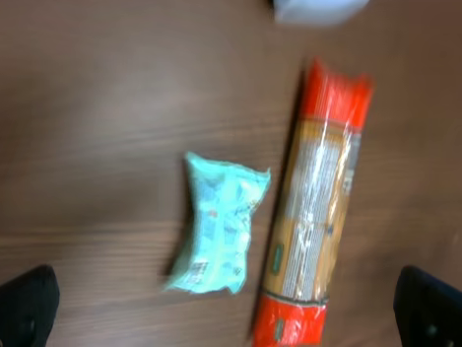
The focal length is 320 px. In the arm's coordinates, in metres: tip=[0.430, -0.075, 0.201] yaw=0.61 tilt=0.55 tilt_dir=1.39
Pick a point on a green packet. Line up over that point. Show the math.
Green packet: at (230, 187)
Going straight down, the gripper lands at: (127, 190)
Error right in the image ≈ 0.087 m
Error up in the image ≈ 0.003 m
Image right, in the arm's axes = (cos(yaw), sin(yaw)) = (cos(0.61), sin(0.61)) = (0.820, 0.573)
Image up, in the arm's axes = (-sin(yaw), cos(yaw)) = (-0.573, 0.820)
Move = error right × image right + error up × image up = 0.087 × (0.820, 0.573) + 0.003 × (-0.573, 0.820) = (0.070, 0.052) m
New position = tip + move = (0.430, -0.075) + (0.070, 0.052) = (0.500, -0.023) m
Distance to move = √(0.070² + 0.052²) = 0.087 m
Lined up to begin with (within 0.02 m)? 0.087 ≥ 0.02, so no
